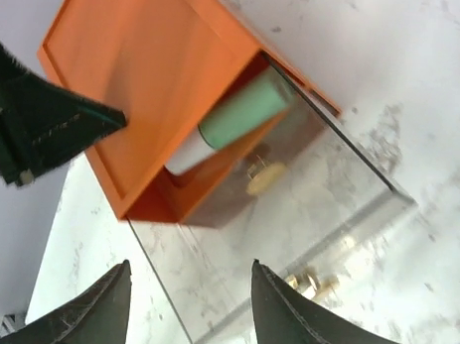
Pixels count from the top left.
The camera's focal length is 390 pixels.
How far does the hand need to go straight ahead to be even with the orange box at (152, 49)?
Approximately 0.210 m.
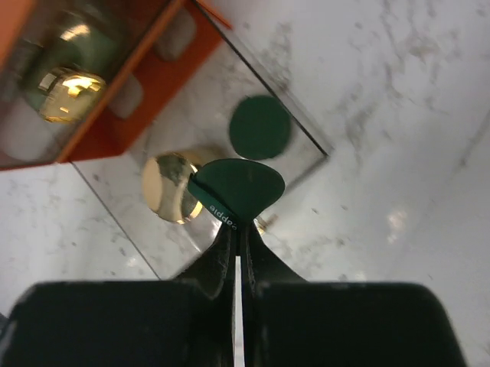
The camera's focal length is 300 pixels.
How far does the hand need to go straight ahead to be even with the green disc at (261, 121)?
Approximately 0.106 m.
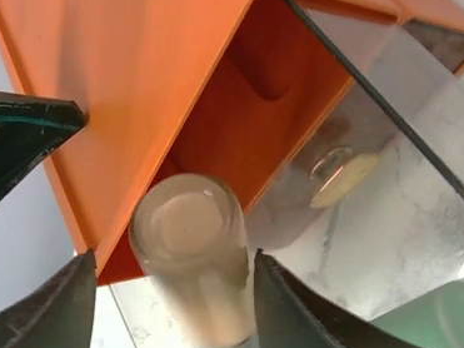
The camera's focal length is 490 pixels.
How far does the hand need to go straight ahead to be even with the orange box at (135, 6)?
Approximately 0.096 m.
